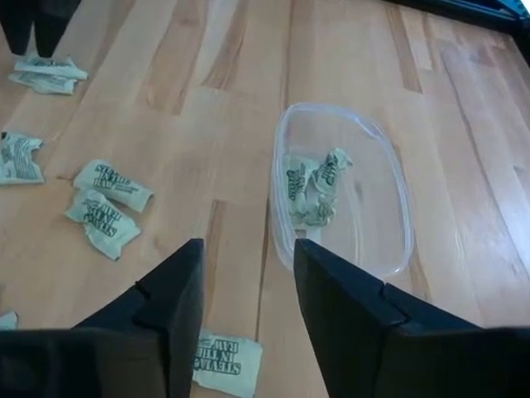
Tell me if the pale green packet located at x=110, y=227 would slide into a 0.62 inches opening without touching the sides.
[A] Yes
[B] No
B
